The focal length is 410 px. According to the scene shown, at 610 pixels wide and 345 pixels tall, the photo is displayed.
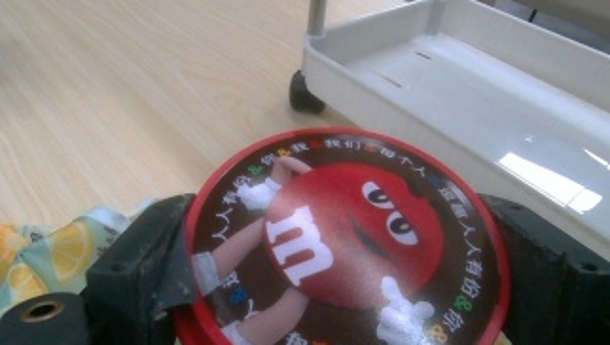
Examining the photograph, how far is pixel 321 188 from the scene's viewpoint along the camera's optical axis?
8.9 cm

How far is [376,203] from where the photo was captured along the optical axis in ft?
0.287

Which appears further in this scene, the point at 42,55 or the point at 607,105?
the point at 42,55

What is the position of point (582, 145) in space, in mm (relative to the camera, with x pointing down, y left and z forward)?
(-21, -215, 324)

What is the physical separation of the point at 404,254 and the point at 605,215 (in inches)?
10.27

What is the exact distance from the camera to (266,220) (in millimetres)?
83

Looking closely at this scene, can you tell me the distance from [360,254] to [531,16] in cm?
271.2

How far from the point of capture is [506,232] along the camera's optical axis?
85 millimetres

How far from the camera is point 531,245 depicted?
0.078 m

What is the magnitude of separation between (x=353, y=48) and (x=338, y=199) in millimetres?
298

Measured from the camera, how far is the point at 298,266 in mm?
77

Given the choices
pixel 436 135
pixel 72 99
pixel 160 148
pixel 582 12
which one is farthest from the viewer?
pixel 582 12

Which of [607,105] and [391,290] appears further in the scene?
[607,105]

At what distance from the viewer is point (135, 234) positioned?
0.250 feet

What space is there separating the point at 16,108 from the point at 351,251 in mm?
370

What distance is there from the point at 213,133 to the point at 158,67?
0.122 m

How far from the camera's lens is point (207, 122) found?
0.347 meters

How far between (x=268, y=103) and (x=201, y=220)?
0.299m

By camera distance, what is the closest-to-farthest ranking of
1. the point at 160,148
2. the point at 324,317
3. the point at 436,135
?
1. the point at 324,317
2. the point at 436,135
3. the point at 160,148

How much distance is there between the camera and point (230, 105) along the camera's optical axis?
1.205 ft

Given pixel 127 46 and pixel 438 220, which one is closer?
pixel 438 220

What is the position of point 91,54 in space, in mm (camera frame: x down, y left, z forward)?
(-119, 215, 414)

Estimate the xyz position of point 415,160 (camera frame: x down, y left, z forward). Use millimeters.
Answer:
(-3, -26, 97)
